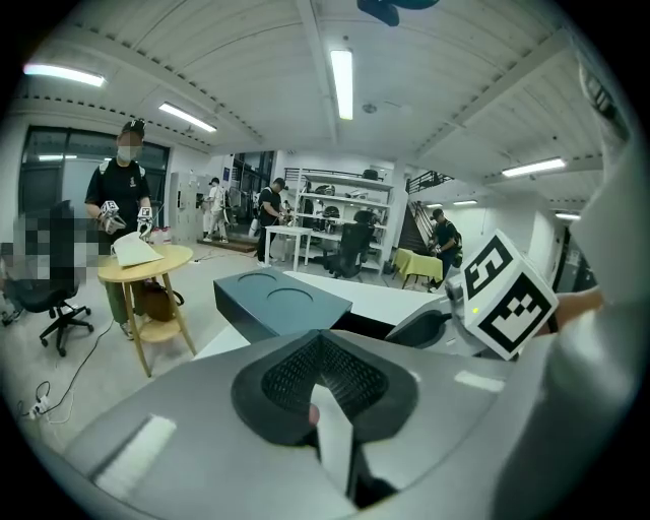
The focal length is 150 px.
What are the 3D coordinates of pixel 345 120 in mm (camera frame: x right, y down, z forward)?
(473, -2544, 2255)

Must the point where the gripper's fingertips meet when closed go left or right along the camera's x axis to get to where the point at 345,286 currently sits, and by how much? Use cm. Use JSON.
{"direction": "right", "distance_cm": 7.9}

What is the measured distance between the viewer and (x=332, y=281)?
54.5cm

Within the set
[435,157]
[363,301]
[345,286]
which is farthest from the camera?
[435,157]

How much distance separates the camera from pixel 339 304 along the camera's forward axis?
0.27 m

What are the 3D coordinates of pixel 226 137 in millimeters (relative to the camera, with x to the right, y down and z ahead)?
(-2438, -3161, 3041)

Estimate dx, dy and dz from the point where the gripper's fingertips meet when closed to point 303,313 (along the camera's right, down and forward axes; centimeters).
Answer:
(-3.5, 3.4, 12.3)

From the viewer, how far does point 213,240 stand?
360.9cm

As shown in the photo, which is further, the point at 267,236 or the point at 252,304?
the point at 267,236

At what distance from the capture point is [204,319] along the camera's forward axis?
4.190 feet

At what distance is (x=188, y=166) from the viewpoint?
10.009 ft

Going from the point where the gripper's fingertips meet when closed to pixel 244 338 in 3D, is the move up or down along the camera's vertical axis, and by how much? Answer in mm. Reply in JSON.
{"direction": "down", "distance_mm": 96}

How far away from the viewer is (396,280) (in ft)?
9.63

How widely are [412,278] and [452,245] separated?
1170 millimetres

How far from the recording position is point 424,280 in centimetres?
312.0

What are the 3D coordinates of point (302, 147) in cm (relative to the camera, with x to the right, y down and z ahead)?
(-43.3, -266.1, 323.0)

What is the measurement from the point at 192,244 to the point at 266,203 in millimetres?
2644

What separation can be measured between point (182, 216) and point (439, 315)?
4.74 m

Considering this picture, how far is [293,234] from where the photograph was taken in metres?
2.26

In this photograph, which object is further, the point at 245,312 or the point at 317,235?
the point at 317,235

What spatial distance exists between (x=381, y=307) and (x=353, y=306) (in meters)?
0.08

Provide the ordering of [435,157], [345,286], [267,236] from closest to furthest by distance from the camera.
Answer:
[345,286], [267,236], [435,157]

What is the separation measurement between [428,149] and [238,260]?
4.39m

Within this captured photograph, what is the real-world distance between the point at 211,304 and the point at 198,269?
107.1cm

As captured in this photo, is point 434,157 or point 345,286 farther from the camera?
point 434,157

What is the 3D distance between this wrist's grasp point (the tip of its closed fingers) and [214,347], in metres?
0.24

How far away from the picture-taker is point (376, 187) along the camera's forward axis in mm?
3008
